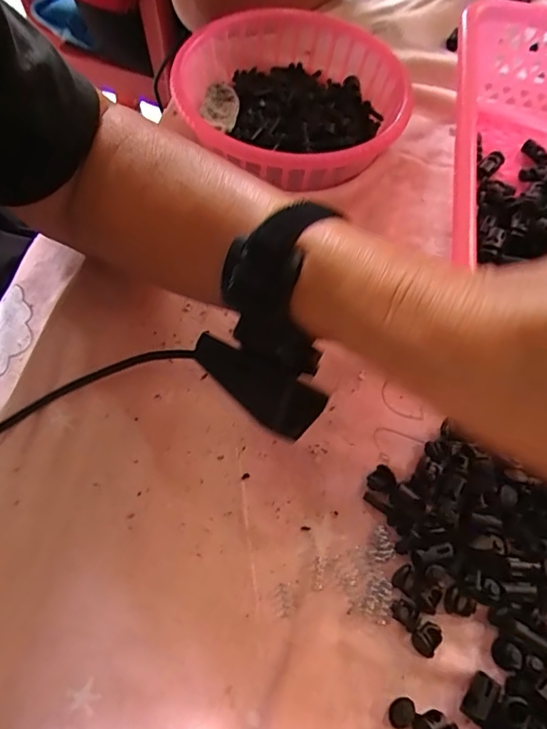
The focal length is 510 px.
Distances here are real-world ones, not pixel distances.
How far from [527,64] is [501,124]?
0.161ft

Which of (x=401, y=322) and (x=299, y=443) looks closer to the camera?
(x=401, y=322)

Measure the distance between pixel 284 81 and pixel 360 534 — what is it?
348 mm

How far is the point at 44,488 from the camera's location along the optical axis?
0.268m

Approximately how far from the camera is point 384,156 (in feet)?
1.287

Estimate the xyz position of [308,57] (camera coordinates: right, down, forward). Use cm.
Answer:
(2.9, -25.2, 42.4)

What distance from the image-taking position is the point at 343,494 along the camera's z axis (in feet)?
0.912

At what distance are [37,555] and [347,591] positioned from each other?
0.154 m

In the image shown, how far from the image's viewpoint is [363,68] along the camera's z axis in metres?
0.418

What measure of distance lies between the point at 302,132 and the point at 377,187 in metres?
0.071

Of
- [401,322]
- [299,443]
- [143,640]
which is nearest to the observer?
[401,322]

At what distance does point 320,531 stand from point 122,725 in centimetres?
12.3

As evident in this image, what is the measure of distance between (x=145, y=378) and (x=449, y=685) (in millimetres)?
220

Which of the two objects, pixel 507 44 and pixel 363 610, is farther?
pixel 507 44

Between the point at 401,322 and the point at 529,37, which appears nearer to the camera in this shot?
the point at 401,322

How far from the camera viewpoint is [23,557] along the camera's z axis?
0.251 m

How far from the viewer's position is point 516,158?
0.417m

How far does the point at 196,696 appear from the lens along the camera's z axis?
0.229 meters

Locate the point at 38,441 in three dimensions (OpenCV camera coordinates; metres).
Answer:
(-0.129, 0.042, 0.280)

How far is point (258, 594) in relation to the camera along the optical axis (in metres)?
0.252

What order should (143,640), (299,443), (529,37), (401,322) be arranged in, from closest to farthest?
1. (401,322)
2. (143,640)
3. (299,443)
4. (529,37)

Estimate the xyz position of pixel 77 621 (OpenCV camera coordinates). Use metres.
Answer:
(-0.092, 0.121, 0.239)

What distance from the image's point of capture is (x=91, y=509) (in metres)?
0.265
